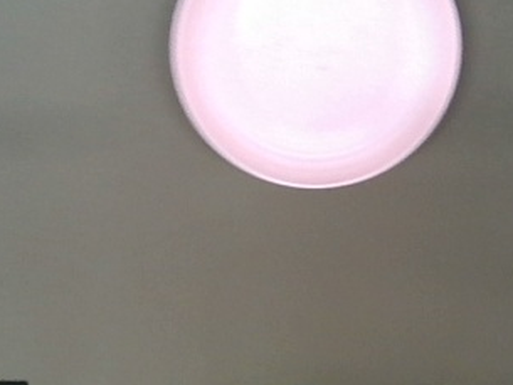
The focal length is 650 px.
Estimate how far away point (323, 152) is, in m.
0.496
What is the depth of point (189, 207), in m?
0.540
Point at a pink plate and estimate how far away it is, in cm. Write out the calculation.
Pixel: (317, 41)
Opposite edges: (170, 47), (460, 47)
Size in pixels = 460 - 170 = 290 px
True size ~ 20.2 cm
Depth = focal length * true size / size in pixels = 650 * 20.2 / 290 = 45.3 cm
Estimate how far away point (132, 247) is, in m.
0.562
